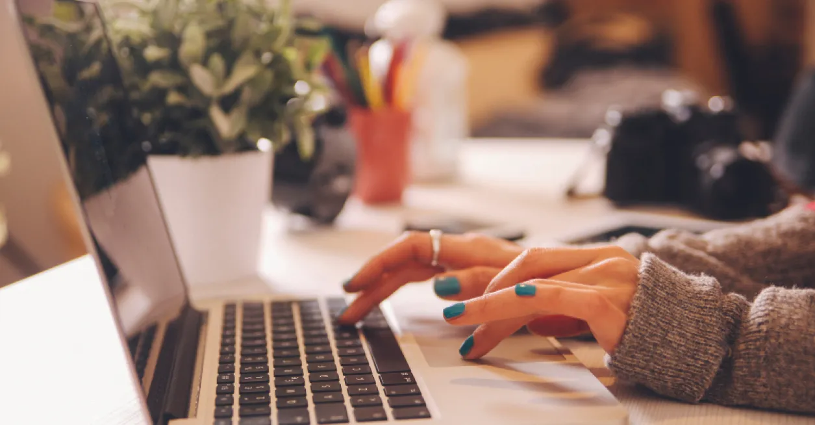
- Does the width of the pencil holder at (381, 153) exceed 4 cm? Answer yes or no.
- Yes.
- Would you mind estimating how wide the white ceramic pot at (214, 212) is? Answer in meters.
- ~0.11 m.
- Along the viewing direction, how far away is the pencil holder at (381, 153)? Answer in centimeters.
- ~118 cm.
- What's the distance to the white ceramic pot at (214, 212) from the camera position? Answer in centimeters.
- ~89 cm.
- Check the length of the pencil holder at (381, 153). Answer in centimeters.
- ~11 cm.
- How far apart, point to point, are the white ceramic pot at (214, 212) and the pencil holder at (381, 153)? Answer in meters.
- ~0.32 m.
